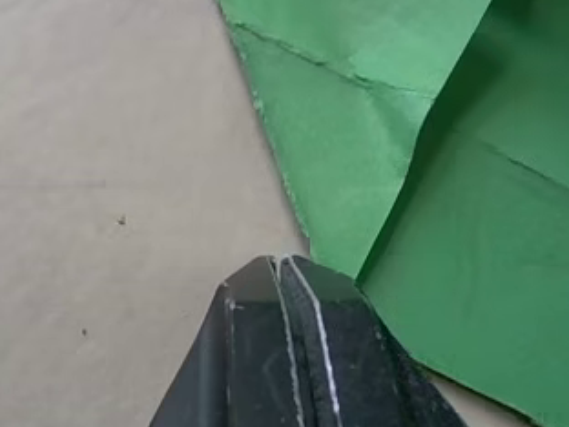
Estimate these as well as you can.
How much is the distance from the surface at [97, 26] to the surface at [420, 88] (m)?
0.055
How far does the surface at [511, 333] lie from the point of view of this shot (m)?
0.105
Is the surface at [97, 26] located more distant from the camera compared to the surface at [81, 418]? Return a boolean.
true
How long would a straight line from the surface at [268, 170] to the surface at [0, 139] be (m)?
0.042
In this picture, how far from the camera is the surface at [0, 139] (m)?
0.107
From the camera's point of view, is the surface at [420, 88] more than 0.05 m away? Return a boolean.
true
